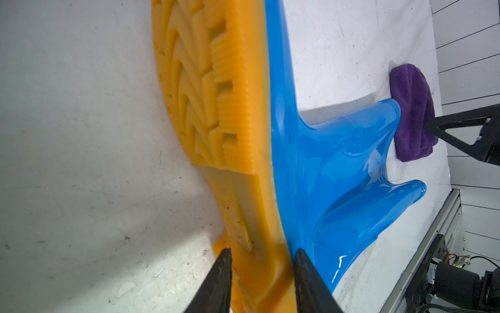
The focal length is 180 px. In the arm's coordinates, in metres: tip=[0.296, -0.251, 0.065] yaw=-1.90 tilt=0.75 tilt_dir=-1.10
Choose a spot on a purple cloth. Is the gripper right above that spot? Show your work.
Purple cloth: pixel (410, 91)
Where the gripper would land: (254, 255)
Gap right in the picture ≈ 0.333 m
Gap up in the picture ≈ 0.160 m
Picture right, in the arm's axes = (cos(yaw), sin(yaw)) = (cos(-1.90), sin(-1.90)) = (-0.323, -0.946)
Picture up, in the arm's axes = (-sin(yaw), cos(yaw)) = (0.946, -0.323)
Move = gap right × picture right + gap up × picture up = 0.333 × (-0.323, -0.946) + 0.160 × (0.946, -0.323) = (0.044, -0.367) m
Target = tip + move = (0.296, -0.251) + (0.044, -0.367) = (0.340, -0.618) m
Length of the move = √(0.044² + (-0.367)²) = 0.370 m
Lined up (within 0.02 m)? 0.370 ≥ 0.02, so no
